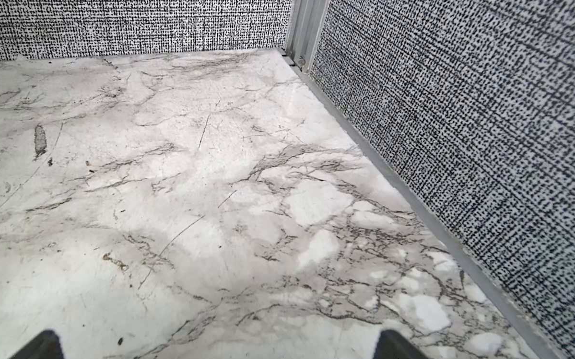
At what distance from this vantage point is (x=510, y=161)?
29.4 centimetres

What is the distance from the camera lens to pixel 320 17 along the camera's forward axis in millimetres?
463

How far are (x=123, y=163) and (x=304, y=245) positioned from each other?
158mm

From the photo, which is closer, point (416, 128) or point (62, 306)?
point (62, 306)

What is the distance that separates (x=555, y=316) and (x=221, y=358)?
0.829ft

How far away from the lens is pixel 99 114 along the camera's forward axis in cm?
28.2

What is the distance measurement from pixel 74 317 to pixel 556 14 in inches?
14.05

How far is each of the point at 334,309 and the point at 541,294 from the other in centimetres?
17.8

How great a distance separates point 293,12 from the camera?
47.3 centimetres

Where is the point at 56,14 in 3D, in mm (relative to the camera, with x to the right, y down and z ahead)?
(-277, -186, 335)

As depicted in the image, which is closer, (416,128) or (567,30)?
(567,30)

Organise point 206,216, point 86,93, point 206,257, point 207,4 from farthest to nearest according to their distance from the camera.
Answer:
point 207,4
point 86,93
point 206,216
point 206,257

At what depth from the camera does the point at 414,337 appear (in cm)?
21.0

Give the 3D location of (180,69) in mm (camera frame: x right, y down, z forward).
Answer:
(-130, -124, 366)

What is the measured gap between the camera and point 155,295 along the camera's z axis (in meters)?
0.183

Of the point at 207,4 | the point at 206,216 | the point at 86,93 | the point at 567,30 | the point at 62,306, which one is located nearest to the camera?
the point at 62,306

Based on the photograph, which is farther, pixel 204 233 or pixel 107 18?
pixel 107 18

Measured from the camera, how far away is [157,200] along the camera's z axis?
23.1 centimetres

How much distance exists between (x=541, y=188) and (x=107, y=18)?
460mm

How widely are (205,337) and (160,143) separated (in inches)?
6.54

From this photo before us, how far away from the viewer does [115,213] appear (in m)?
0.214

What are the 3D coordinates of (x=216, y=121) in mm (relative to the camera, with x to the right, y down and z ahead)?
(-73, -55, 315)

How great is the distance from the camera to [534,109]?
0.275 metres
